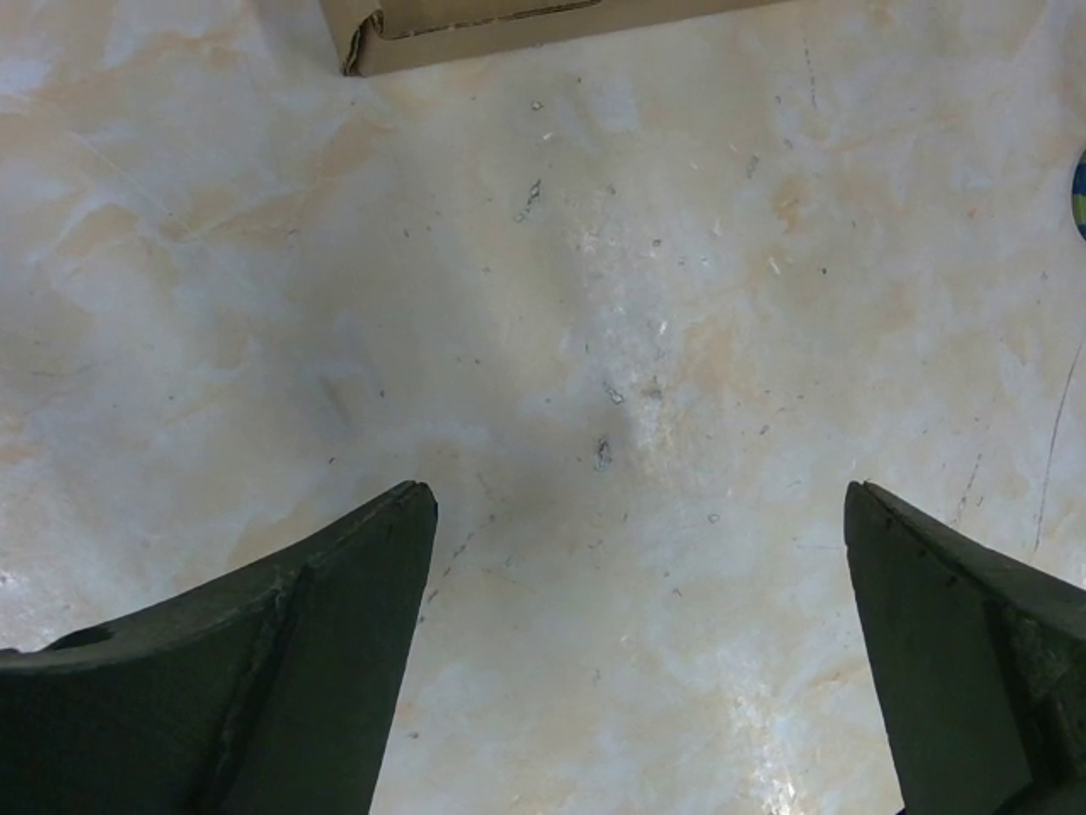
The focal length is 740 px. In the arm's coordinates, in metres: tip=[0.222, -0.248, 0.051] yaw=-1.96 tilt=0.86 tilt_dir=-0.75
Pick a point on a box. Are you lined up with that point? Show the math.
Box: at (392, 34)
Going straight down, the gripper lands at: (576, 471)
Gap right in the picture ≈ -0.046 m
Gap up in the picture ≈ 0.086 m
Picture right, in the arm's axes = (cos(yaw), sin(yaw)) = (cos(-1.96), sin(-1.96)) = (-0.379, -0.925)
Picture up, in the arm's axes = (-sin(yaw), cos(yaw)) = (0.925, -0.379)
Move = gap right × picture right + gap up × picture up = -0.046 × (-0.379, -0.925) + 0.086 × (0.925, -0.379) = (0.097, 0.010) m
New position = tip + move = (0.222, -0.248) + (0.097, 0.010) = (0.319, -0.238) m
Length of the move = √(0.097² + 0.010²) = 0.098 m
Lined up (within 0.02 m)? 0.098 ≥ 0.02, so no
